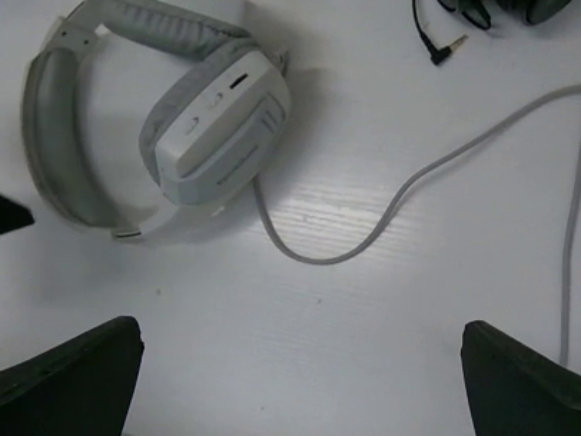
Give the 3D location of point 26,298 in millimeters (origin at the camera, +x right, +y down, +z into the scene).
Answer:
(-232, 71, 501)

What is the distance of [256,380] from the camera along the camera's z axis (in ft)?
1.38

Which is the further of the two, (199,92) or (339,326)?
(339,326)

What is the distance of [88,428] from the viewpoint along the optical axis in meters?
0.12

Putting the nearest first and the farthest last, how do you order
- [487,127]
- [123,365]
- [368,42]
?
[123,365] → [487,127] → [368,42]

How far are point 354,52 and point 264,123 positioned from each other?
9.7cm

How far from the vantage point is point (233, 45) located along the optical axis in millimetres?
365

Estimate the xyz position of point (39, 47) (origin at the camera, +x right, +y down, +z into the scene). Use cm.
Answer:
(-22.0, -14.9, 51.4)

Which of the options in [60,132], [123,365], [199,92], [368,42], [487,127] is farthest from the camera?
[60,132]

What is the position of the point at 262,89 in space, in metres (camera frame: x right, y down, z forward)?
(-0.017, -0.081, 0.363)

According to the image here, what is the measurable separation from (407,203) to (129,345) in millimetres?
284

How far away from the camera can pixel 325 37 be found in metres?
0.42

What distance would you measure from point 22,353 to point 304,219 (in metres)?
0.28

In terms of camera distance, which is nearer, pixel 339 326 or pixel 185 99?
pixel 185 99

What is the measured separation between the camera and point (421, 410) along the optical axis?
1.242ft

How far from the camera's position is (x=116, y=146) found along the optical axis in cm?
48.0

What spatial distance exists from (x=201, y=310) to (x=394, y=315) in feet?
0.50

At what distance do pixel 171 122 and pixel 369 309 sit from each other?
0.18m

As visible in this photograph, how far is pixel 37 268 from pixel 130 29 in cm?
23.6

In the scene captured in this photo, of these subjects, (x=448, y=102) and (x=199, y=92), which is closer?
(x=199, y=92)

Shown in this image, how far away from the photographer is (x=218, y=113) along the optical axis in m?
0.35

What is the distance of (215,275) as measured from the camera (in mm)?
440

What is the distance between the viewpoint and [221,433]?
42.8 centimetres
